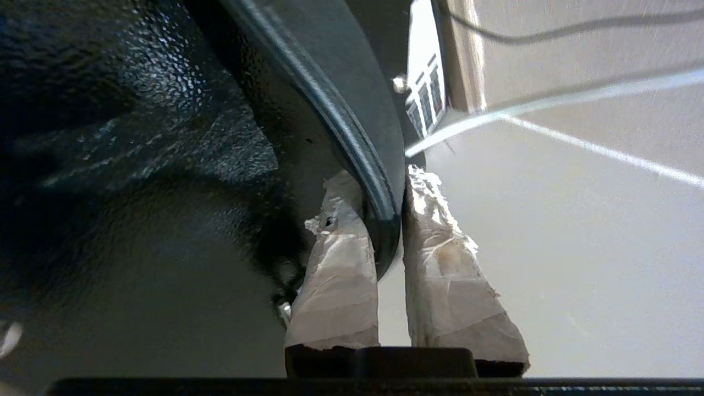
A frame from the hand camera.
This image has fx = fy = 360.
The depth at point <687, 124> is 0.29m.
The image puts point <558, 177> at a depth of 0.42m.
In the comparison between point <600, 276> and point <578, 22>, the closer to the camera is point <578, 22>.
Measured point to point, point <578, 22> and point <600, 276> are 0.25m apart.
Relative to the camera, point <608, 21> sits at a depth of 0.25m.
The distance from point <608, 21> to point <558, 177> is 0.21m.
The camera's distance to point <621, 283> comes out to 0.36m.
